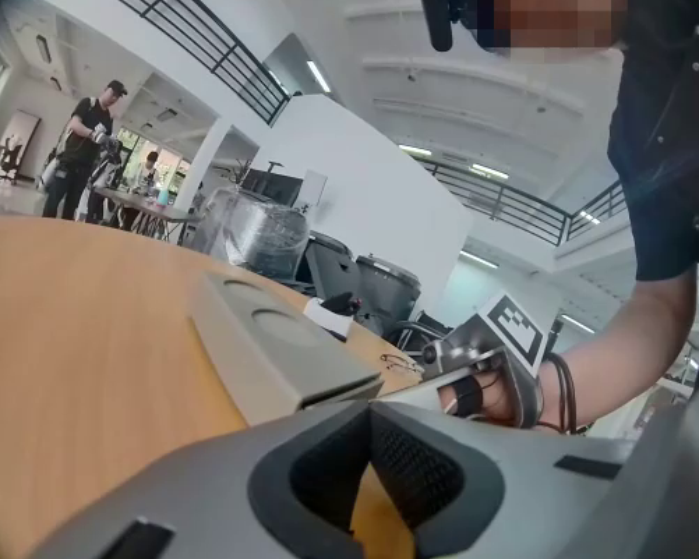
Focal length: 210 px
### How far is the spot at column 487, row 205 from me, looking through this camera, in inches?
About 168.5 inches.

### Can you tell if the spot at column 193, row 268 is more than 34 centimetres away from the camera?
Yep.

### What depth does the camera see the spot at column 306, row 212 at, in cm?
About 324.5 centimetres.

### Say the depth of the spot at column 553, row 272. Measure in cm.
About 336.7 centimetres.

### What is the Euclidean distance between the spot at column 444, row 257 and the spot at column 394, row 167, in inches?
About 64.8 inches.

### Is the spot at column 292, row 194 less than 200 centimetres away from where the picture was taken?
Nope.

